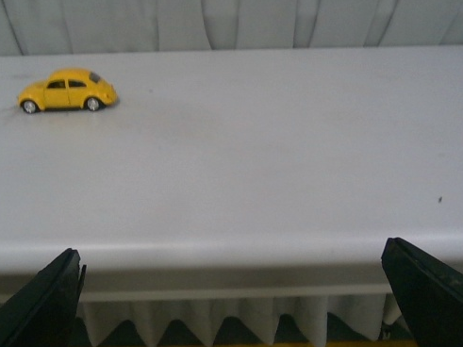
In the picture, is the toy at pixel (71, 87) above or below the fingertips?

above

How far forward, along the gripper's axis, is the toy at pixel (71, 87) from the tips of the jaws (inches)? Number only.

14.6

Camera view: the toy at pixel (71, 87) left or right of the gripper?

left

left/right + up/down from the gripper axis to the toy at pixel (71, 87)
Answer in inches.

left 5.9; down 3.0

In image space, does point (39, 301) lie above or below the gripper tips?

below

